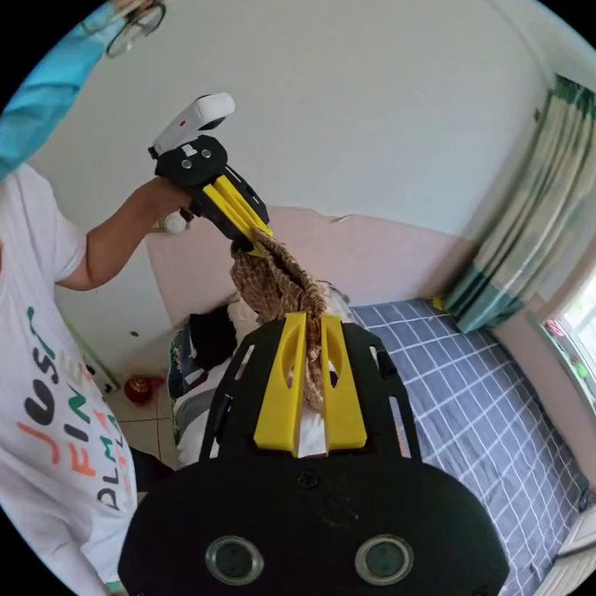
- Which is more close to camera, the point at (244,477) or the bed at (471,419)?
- Closer: the point at (244,477)
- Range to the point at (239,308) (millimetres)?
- Somewhere near 988 mm.
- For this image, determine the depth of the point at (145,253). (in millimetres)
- I'd say 761 mm.
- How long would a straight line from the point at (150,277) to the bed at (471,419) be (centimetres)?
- About 180.5 cm.
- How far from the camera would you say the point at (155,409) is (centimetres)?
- It's 117.8 cm away.
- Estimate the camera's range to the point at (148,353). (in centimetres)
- Roughly 114.9 cm from the viewpoint.
